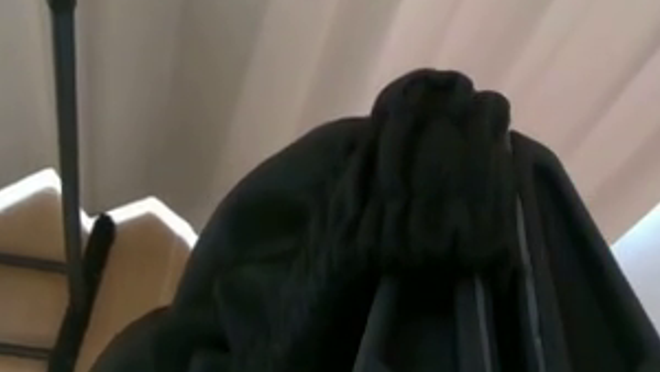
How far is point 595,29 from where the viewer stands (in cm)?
95.1

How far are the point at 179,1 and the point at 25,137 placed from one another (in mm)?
465

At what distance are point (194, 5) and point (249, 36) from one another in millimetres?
96

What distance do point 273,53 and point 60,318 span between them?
645mm

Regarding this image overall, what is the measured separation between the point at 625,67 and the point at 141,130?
31.61 inches

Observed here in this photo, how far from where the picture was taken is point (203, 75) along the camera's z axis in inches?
44.63

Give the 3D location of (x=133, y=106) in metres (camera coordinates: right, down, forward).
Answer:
(-0.312, -0.129, 1.218)

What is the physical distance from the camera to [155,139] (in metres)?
1.326

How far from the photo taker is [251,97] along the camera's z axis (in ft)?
3.677

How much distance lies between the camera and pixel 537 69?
3.365 ft

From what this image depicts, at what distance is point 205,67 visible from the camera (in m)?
1.118

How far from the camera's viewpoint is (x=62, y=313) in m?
1.345

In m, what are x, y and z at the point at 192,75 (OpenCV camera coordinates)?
(-0.206, -0.171, 1.150)

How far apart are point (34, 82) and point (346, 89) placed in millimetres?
523

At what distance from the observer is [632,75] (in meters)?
1.021

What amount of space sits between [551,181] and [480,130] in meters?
0.015

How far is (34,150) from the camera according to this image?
54.57 inches

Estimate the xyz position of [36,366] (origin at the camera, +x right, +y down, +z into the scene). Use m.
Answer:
(-0.487, 0.304, 1.284)
